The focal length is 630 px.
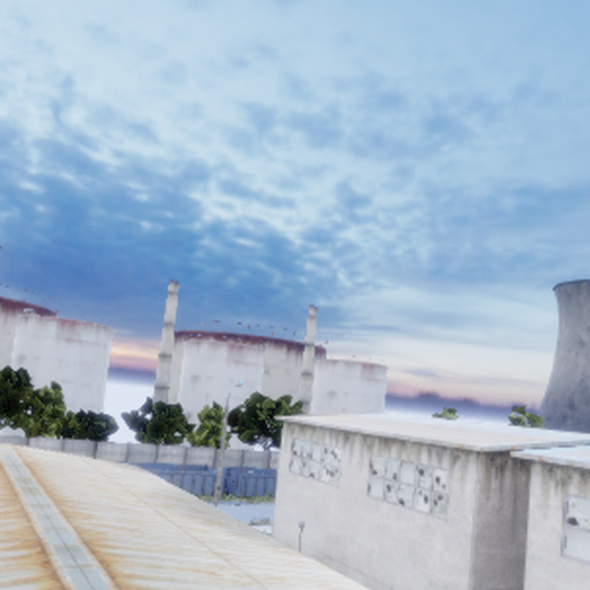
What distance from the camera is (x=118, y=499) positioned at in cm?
1925

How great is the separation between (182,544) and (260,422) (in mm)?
55037

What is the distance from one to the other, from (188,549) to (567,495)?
13.3 metres

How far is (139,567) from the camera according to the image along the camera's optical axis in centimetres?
1148

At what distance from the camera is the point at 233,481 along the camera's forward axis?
5565 centimetres

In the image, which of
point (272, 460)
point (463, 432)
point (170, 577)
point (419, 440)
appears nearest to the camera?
point (170, 577)

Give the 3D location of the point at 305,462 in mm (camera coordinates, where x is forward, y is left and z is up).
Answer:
(38670, -645, -10806)

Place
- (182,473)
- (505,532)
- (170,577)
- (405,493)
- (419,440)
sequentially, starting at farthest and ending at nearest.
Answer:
(182,473), (405,493), (419,440), (505,532), (170,577)

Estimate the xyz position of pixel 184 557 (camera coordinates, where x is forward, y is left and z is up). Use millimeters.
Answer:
(13073, 2394, -5765)

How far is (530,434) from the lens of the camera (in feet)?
93.5

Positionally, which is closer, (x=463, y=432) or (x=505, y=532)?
(x=505, y=532)

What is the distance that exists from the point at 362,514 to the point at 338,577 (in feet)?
52.7

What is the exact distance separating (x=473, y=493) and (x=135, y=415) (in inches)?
1781

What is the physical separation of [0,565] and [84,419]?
51850 mm

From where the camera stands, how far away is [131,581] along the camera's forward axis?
10453 mm

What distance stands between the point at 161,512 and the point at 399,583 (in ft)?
44.0

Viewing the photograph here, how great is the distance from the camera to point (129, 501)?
19.4 metres

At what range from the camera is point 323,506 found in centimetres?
3285

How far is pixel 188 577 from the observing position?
1151cm

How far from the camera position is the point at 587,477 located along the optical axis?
1996 cm

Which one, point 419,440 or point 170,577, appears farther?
point 419,440

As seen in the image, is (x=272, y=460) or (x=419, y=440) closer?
(x=419, y=440)

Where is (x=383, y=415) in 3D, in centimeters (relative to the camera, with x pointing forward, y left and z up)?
(4049, -579, -818)
